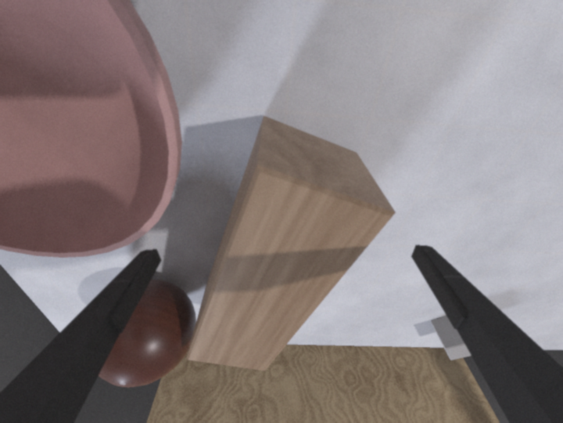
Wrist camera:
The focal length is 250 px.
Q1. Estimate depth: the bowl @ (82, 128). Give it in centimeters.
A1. 11.9

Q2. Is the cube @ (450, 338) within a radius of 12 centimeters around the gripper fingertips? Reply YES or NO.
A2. NO

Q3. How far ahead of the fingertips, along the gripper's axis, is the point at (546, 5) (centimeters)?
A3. 5.7

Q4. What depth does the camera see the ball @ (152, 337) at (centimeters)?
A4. 14.7

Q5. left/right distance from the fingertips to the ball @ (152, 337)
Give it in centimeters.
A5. left: 7.9

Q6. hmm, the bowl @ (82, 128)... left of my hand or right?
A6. left

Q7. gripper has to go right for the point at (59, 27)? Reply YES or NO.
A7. NO

